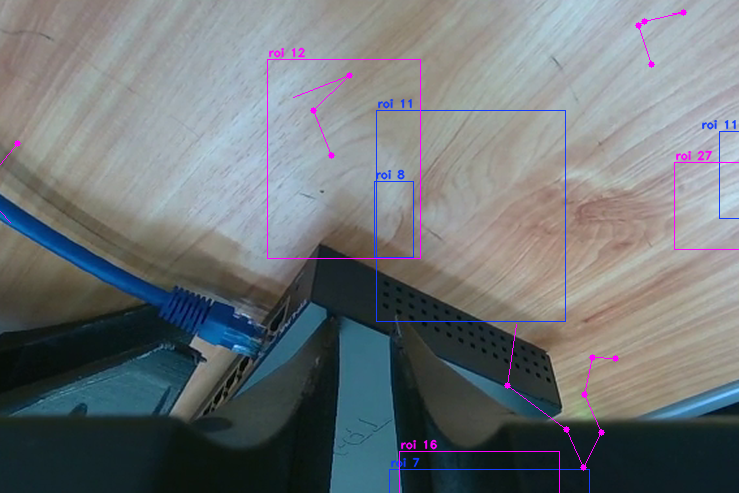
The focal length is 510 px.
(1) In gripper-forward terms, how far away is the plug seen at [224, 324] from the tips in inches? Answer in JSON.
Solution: {"estimate_in": 0.5}
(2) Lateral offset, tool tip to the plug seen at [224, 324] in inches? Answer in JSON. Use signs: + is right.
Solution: {"right_in": -1.9}
